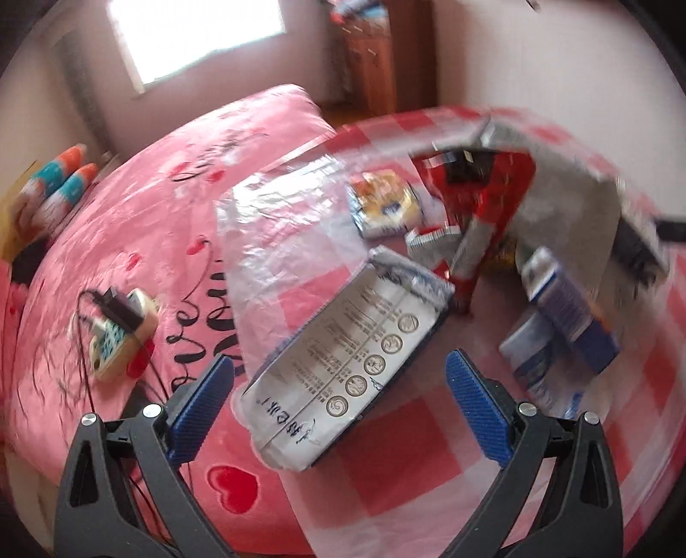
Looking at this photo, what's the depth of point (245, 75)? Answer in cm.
168.7 cm

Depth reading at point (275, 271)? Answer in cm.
21.3 cm

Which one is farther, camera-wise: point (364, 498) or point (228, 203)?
point (228, 203)

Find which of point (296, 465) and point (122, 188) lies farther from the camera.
point (122, 188)

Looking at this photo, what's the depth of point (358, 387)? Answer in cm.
12.5 cm

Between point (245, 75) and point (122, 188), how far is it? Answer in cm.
166.7 cm

